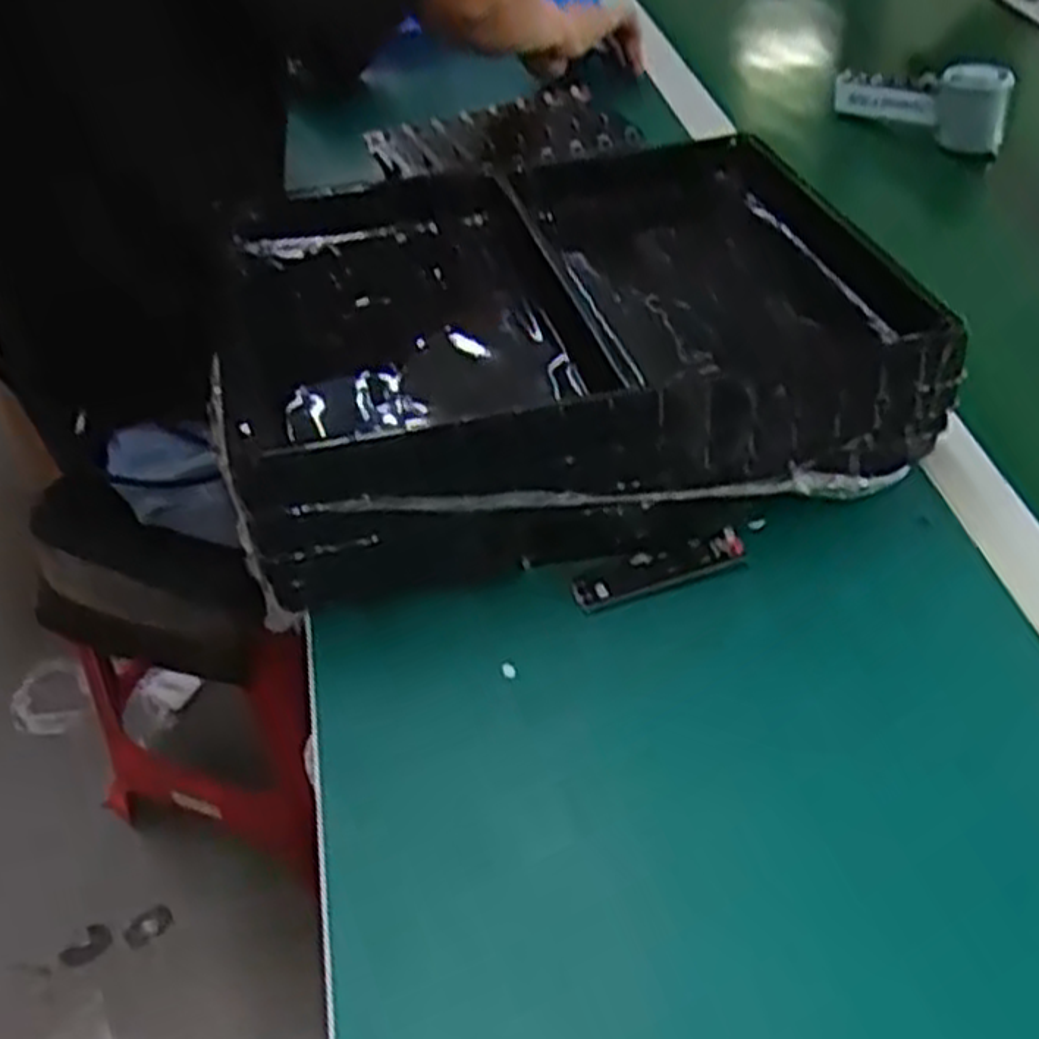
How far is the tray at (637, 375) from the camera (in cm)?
65.9
